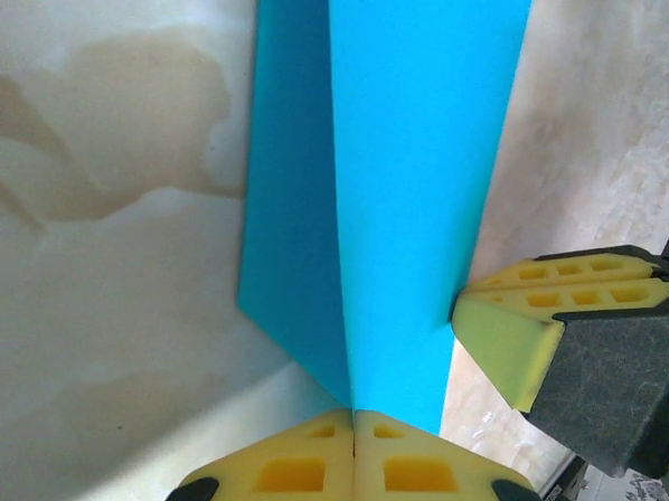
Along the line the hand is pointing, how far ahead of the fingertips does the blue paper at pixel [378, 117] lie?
2.5 centimetres
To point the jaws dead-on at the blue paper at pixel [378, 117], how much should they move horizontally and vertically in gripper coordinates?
right 0.5 centimetres, up 6.1 centimetres
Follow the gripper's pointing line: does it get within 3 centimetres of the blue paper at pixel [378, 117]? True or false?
false
